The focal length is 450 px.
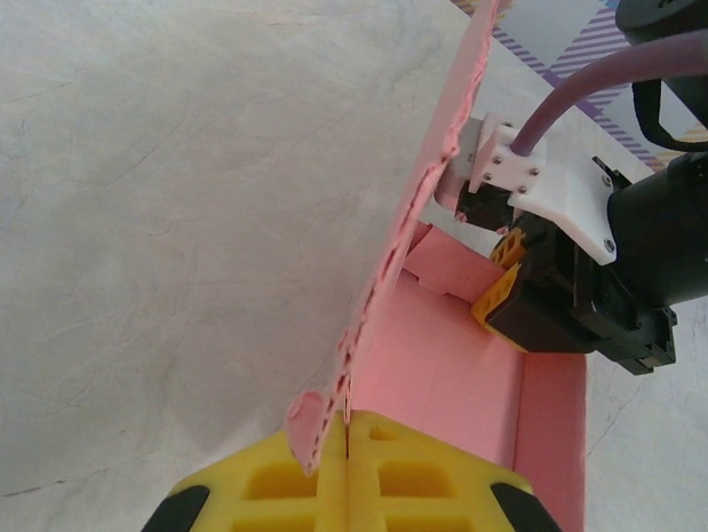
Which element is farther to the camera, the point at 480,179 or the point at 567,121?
the point at 567,121

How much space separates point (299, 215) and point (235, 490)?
8.62 inches

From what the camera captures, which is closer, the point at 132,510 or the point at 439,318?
the point at 132,510

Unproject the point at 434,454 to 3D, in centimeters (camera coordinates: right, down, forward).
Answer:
(1.3, 3.0, 7.1)

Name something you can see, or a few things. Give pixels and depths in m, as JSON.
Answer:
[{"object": "box", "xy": [442, 371], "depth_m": 0.252}]

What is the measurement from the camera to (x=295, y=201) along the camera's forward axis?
27.6cm

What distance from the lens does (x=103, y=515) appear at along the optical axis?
16.0cm

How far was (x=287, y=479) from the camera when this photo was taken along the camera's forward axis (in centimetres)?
7.1

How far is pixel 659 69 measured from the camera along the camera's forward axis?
9.5 cm

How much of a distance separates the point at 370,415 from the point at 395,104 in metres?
0.334

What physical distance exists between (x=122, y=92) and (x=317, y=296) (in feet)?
0.562

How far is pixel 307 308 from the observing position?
24.1 cm

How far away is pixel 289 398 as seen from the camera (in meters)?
0.211

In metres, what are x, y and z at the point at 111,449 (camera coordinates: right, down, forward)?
(-0.095, 0.072, 0.171)

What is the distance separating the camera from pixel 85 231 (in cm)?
21.2

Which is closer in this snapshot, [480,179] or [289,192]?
[480,179]

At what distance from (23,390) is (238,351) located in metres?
0.085

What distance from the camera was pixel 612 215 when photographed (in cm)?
19.8
